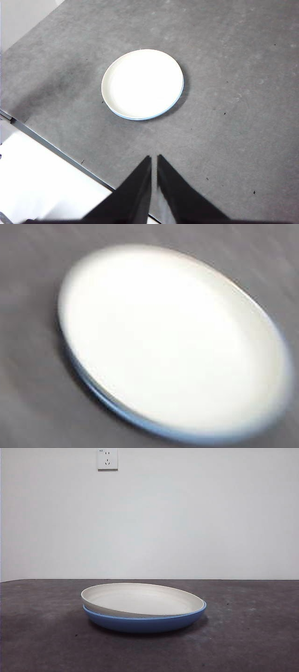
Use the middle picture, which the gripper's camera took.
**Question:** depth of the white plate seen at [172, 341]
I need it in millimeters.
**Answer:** Approximately 477 mm.

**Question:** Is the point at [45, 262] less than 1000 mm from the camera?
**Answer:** Yes.

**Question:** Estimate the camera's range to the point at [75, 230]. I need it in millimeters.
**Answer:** The point at [75, 230] sits about 562 mm away.

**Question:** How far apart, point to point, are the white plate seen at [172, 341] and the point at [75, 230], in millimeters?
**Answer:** roughly 181 mm

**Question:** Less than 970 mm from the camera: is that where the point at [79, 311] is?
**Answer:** Yes.

